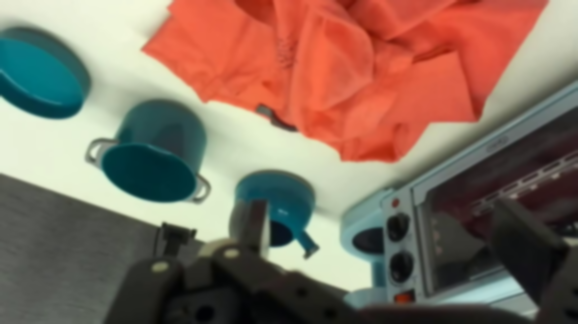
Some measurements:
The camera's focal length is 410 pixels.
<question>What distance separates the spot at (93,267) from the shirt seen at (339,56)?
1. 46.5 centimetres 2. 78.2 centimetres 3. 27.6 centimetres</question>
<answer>2</answer>
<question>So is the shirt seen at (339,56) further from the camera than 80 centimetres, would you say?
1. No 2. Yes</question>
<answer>1</answer>
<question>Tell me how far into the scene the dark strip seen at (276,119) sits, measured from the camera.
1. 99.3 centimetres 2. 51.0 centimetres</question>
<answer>2</answer>
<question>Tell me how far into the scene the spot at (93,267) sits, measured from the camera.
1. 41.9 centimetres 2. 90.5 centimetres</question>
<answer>2</answer>
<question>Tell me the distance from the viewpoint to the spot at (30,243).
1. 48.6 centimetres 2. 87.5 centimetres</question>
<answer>2</answer>
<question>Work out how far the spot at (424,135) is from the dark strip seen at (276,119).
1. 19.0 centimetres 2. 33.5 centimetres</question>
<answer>1</answer>
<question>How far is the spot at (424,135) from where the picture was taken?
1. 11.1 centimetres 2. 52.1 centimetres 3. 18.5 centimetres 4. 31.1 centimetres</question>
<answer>2</answer>
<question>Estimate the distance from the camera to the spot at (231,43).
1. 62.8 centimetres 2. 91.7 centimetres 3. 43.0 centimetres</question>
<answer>3</answer>
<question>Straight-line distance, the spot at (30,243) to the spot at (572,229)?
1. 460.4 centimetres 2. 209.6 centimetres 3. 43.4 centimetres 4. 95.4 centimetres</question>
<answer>4</answer>
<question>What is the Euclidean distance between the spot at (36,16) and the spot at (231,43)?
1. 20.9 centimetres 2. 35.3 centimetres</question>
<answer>1</answer>
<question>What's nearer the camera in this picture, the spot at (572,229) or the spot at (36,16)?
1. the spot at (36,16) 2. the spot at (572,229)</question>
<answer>2</answer>
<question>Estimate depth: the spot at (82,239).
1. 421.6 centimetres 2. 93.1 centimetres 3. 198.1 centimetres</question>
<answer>2</answer>
